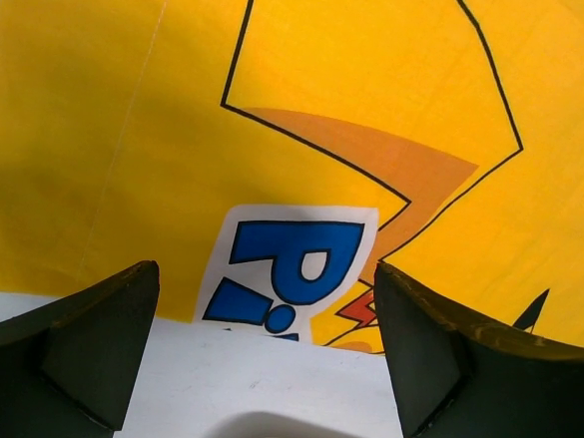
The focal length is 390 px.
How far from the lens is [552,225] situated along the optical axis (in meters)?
0.246

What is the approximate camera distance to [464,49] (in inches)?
6.65

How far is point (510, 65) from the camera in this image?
0.181 m

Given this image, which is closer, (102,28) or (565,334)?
(102,28)

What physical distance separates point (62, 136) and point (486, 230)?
219 mm

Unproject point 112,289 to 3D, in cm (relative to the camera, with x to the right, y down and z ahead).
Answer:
(-5.1, 2.0, 10.9)

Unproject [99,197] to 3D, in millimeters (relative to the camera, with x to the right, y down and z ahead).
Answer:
(-75, -9, 149)

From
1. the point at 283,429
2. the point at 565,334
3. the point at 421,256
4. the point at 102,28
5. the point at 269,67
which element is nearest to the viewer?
the point at 102,28

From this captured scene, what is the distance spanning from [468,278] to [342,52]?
16.5cm

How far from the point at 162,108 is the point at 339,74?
0.229 feet

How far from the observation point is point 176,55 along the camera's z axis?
135 millimetres

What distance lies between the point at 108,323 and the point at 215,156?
0.252ft

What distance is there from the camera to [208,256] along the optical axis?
0.178 meters

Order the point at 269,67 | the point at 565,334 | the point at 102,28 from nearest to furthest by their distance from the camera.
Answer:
the point at 102,28 < the point at 269,67 < the point at 565,334

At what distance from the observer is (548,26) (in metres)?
0.177

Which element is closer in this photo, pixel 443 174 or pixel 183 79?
pixel 183 79

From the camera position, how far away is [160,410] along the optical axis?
0.218 m

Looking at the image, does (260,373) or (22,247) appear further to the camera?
(260,373)

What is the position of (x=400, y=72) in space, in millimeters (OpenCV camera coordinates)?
(45, -61, 164)

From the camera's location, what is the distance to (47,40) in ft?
0.398

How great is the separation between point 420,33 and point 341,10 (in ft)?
0.119

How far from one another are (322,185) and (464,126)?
74 millimetres

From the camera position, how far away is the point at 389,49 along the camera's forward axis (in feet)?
0.520
